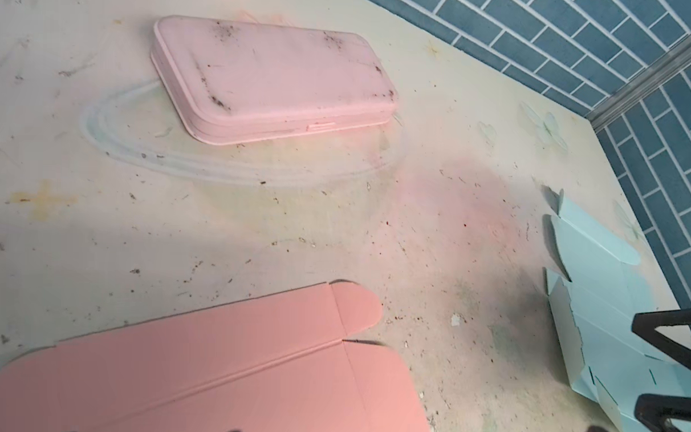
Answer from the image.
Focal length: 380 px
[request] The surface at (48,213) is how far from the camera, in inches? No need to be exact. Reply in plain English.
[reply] The estimated depth of the surface at (48,213) from the camera is 9 inches.
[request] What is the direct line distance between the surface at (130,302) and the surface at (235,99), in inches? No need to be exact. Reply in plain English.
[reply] The estimated distance from the surface at (235,99) to the surface at (130,302) is 6 inches.
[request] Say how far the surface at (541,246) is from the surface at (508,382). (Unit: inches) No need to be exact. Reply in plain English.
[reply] Measured in 3D, the distance from the surface at (541,246) to the surface at (508,382) is 8 inches.
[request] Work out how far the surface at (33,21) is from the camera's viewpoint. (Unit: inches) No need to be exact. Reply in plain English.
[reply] The distance from the camera to the surface at (33,21) comes out to 11 inches.
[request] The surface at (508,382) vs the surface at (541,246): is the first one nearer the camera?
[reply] yes
